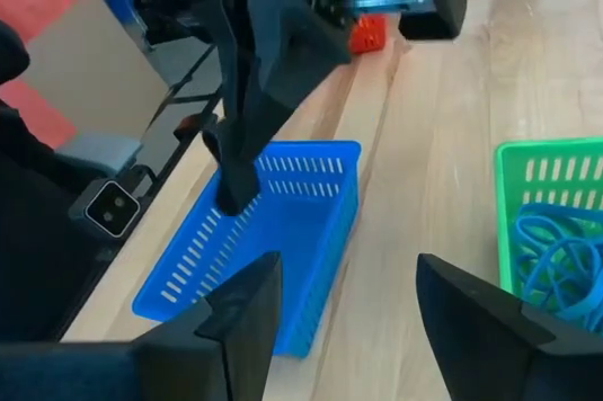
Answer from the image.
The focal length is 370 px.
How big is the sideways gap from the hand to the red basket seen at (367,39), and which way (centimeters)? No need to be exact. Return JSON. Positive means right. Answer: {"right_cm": 5}
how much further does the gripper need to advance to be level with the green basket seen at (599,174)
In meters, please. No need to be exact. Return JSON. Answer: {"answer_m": 0.11}
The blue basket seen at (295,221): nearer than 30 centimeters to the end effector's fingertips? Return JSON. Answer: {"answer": true}
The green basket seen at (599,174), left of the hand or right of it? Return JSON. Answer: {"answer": "right"}
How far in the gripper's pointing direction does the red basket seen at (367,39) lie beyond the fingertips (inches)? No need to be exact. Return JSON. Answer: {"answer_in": 15}
